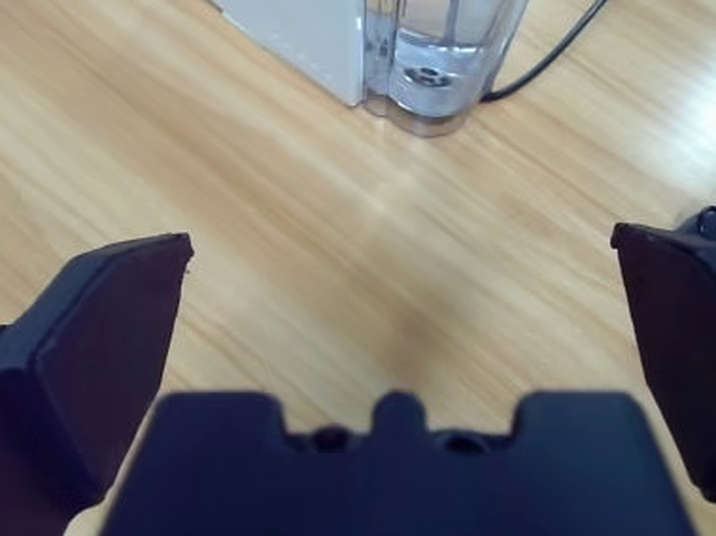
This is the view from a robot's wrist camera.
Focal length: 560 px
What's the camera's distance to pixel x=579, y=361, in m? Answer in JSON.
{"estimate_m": 0.338}
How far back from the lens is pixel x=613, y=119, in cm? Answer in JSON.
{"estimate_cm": 39.6}
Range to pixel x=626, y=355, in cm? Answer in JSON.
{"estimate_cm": 34.0}
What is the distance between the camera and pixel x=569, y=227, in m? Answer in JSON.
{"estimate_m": 0.368}
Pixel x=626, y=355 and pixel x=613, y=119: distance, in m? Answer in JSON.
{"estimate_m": 0.174}
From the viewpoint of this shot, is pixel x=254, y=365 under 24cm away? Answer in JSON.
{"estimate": false}
